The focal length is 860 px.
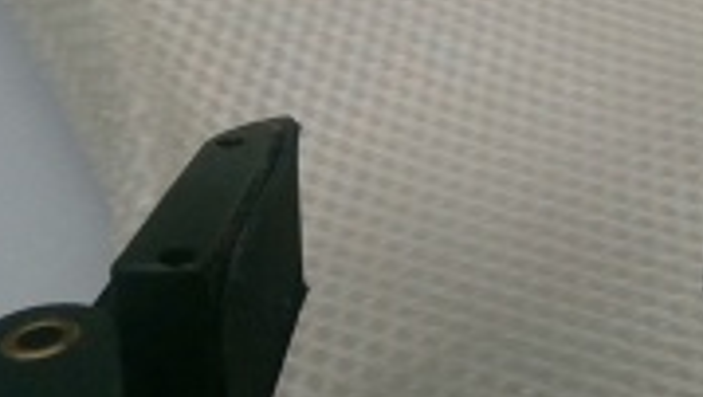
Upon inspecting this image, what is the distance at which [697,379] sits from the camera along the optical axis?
0.399 feet

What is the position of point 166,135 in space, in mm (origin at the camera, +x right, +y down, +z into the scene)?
(-34, -12, 165)

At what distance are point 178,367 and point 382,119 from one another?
9.8cm

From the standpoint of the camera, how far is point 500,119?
0.532ft

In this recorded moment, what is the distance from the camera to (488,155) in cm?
16.0

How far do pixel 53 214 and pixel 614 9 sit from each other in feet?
0.388

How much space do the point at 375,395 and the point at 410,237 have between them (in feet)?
0.106

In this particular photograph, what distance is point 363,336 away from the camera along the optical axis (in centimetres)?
13.6

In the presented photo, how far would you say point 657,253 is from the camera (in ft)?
0.463

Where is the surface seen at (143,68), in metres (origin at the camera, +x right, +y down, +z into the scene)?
(-0.041, -0.026, 0.172)

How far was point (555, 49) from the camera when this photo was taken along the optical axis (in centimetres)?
16.7

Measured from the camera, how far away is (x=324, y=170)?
0.159m

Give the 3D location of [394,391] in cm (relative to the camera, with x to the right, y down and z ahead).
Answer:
(0.7, 2.8, 12.8)

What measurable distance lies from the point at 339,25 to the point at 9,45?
0.073 metres

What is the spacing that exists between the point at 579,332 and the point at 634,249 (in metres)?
0.019

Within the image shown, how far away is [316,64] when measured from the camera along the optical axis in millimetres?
170

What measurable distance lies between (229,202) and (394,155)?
81 mm

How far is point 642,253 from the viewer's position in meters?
0.142
